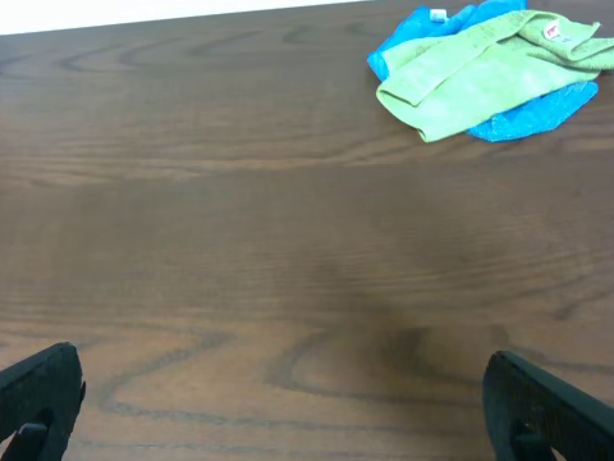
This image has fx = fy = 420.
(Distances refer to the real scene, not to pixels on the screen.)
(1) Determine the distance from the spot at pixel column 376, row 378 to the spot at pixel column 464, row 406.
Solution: About 6.2 cm apart.
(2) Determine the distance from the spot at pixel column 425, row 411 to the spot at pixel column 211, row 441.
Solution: About 15.1 cm apart.
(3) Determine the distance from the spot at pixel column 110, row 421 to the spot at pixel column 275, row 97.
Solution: About 38.5 cm apart.
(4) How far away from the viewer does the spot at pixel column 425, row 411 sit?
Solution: Roughly 29.6 cm.
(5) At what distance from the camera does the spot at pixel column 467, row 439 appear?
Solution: 28.5 cm, roughly.
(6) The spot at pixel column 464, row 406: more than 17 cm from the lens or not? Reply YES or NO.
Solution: YES.
